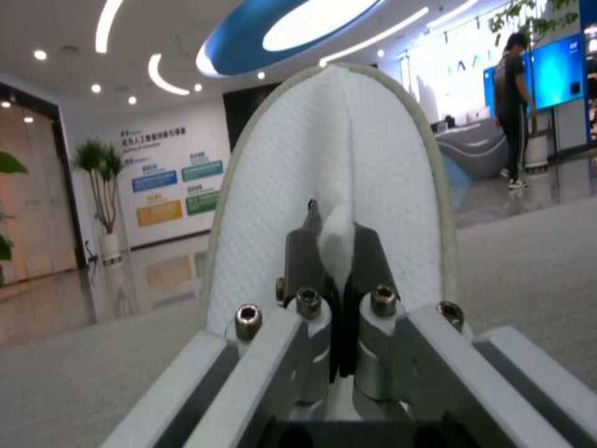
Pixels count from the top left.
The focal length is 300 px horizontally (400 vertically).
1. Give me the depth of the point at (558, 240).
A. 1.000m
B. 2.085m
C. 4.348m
B.
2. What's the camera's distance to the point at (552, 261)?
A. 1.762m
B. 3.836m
A.
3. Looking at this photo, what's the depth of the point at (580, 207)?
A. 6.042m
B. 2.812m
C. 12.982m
B.
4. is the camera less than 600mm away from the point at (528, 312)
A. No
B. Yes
A.
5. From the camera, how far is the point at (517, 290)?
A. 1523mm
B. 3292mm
A.
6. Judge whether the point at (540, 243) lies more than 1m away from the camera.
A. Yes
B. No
A.
